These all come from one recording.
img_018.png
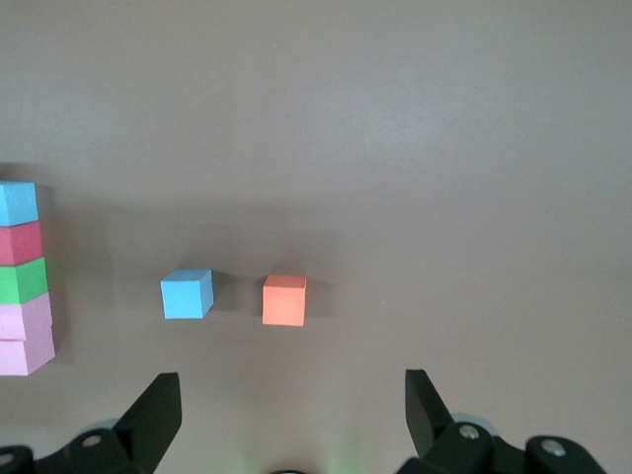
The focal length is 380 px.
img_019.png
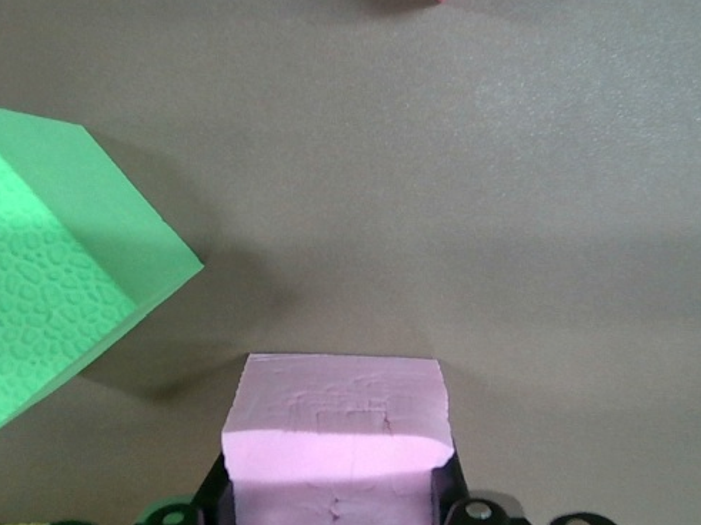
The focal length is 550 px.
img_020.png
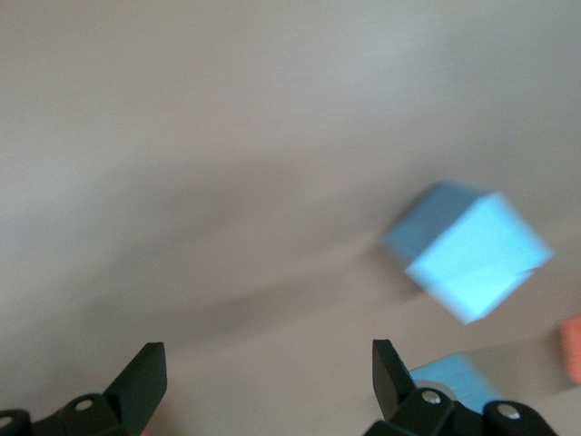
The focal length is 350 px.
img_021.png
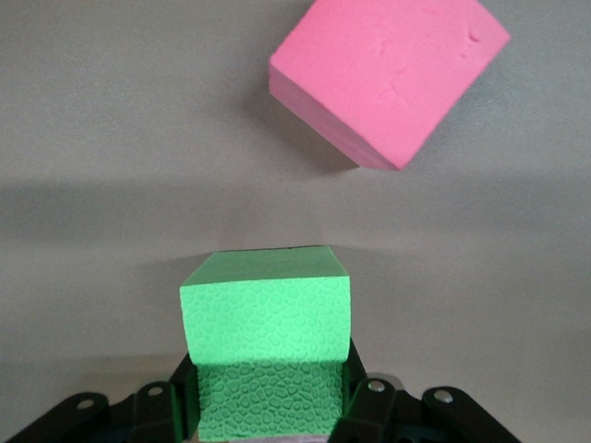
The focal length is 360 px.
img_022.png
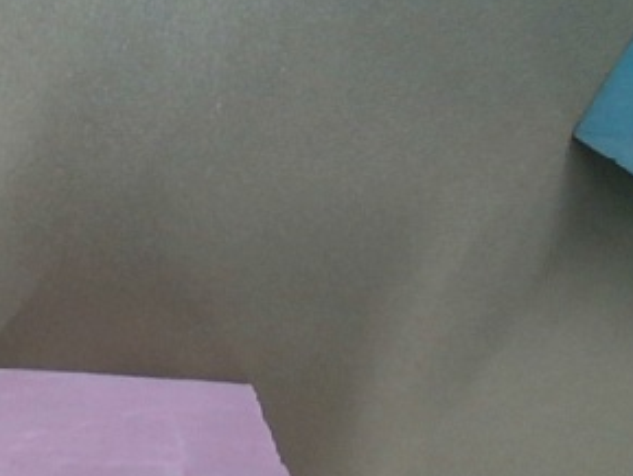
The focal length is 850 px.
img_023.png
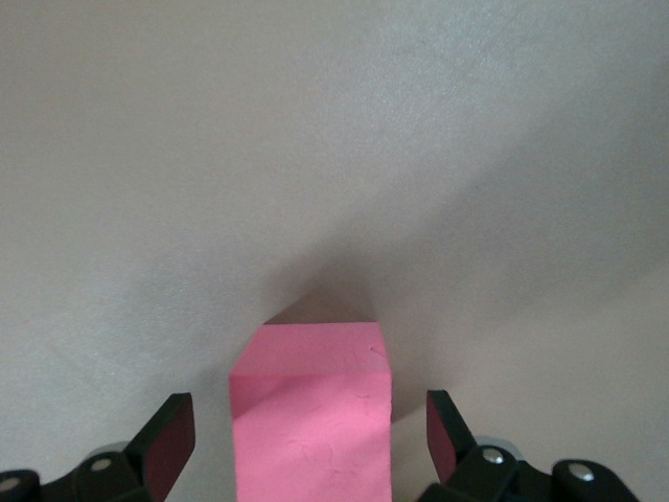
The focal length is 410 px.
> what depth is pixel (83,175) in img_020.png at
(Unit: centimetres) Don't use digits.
twenty-four centimetres
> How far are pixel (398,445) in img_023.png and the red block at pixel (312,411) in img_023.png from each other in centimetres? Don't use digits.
nine centimetres
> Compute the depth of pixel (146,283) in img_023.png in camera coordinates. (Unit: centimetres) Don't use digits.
twenty centimetres
